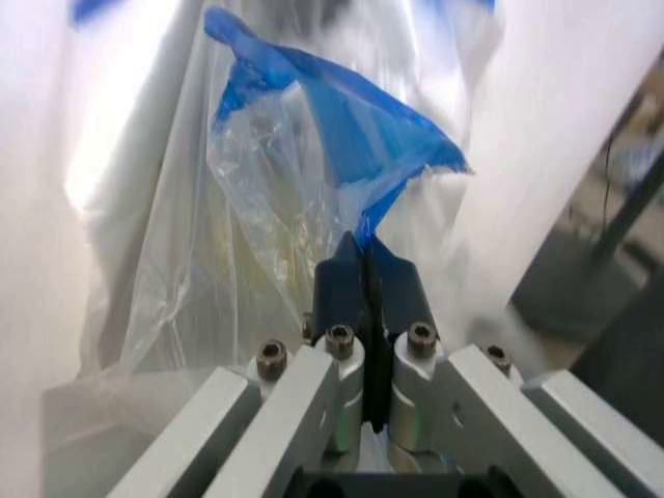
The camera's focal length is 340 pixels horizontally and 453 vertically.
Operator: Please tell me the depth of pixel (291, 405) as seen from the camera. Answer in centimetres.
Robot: 7.1 centimeters
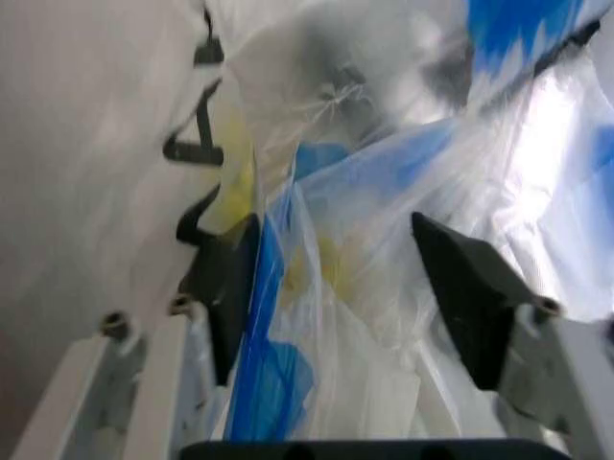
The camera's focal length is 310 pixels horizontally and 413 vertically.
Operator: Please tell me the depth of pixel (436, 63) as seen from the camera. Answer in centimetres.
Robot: 23.3 centimeters
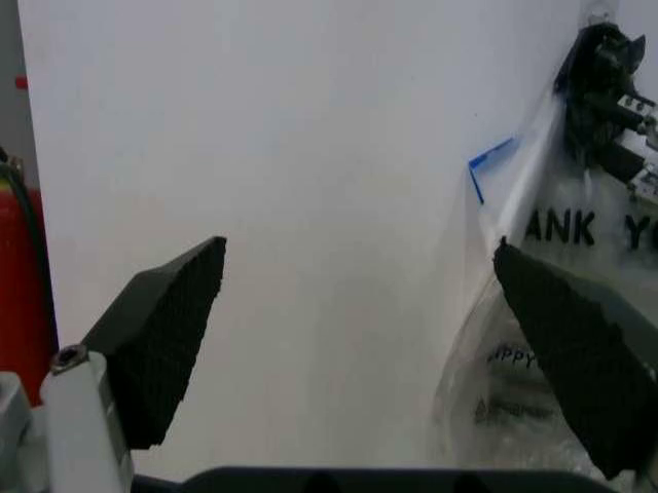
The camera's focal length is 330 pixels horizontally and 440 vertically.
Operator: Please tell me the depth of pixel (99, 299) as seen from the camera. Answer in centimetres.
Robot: 55.0 centimeters
